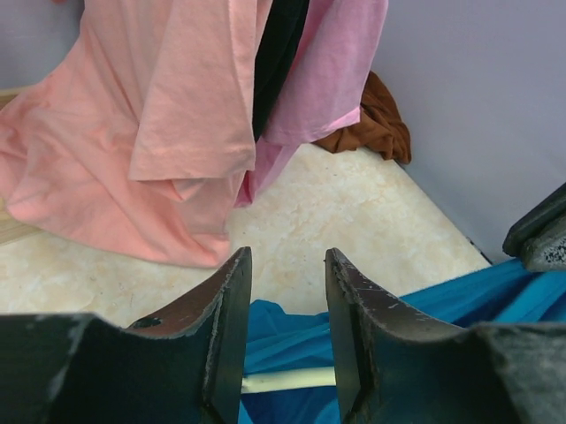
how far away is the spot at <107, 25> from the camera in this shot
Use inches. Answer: About 16.8 in.
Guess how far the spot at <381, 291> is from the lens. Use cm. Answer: Roughly 9.6 cm from the viewpoint.
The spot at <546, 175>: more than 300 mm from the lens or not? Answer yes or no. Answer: Yes.
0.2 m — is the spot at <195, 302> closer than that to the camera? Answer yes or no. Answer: Yes.
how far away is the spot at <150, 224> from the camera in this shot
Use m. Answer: Around 0.489 m.
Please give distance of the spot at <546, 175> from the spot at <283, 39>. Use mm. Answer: That's roughly 569 mm.
